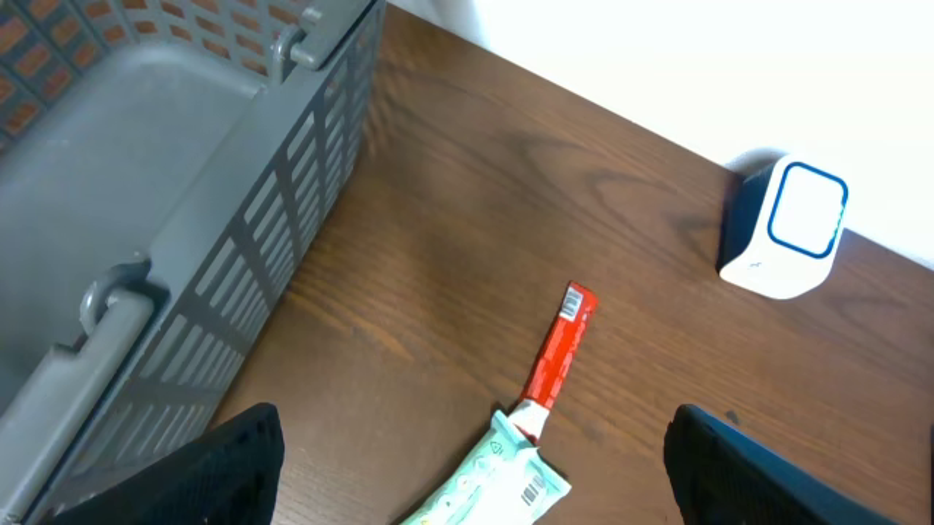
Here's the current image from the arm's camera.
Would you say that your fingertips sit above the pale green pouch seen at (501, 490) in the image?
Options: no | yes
yes
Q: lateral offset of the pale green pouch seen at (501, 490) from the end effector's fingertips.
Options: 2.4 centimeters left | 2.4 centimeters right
2.4 centimeters right
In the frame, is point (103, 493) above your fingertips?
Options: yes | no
no
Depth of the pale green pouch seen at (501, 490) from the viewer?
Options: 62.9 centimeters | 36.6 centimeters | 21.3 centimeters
36.6 centimeters
